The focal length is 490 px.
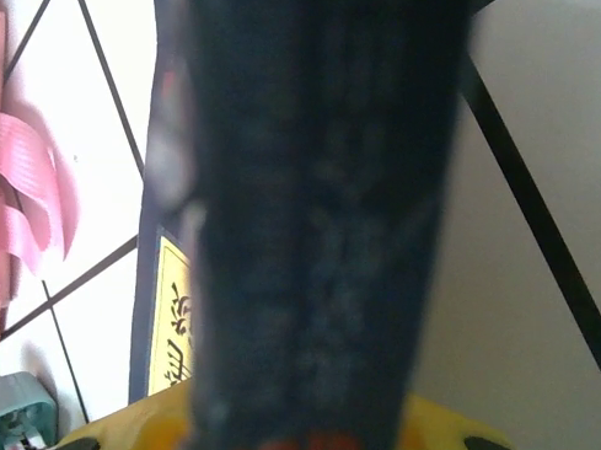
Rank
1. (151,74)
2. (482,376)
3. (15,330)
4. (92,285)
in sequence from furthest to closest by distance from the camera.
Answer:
(15,330)
(92,285)
(151,74)
(482,376)

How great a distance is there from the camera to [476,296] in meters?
0.09

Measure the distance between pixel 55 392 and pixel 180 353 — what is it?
0.13 meters

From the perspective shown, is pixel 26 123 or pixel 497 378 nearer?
pixel 497 378

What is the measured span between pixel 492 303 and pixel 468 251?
0.01 meters

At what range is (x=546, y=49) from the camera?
7.9cm

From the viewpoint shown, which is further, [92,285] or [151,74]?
[92,285]

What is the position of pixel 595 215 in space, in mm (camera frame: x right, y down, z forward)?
(46, -2, 79)

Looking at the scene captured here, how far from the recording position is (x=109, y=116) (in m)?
0.16

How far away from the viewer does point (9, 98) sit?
20.7 centimetres

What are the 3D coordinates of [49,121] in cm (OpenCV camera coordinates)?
(-10.0, -4.2, 18.6)

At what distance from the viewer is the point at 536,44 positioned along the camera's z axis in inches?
3.14

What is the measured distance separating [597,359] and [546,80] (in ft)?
0.15

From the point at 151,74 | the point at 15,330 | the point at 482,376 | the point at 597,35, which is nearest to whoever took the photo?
the point at 597,35

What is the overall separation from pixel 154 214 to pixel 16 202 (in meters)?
0.11

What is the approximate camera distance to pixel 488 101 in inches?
3.37

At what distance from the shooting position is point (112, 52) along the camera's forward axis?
15.3cm

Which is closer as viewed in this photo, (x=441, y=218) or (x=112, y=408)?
(x=441, y=218)

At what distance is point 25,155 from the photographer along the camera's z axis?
0.623 feet

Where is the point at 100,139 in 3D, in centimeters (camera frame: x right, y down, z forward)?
(-7.0, -3.0, 16.5)

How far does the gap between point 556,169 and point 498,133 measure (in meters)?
0.01

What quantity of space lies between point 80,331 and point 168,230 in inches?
3.82

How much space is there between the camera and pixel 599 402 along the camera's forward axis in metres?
0.08
